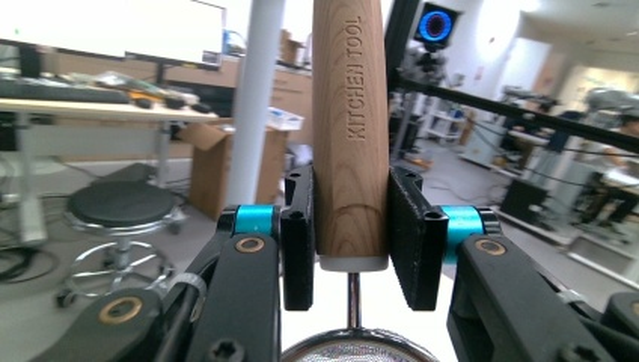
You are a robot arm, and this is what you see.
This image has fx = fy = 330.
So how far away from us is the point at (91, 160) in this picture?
It's roughly 224 cm from the lens.

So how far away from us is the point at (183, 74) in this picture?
It's roughly 232 cm from the lens.

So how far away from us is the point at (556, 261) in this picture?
It's roughly 247 cm from the lens.

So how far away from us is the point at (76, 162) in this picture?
It's roughly 217 cm from the lens.

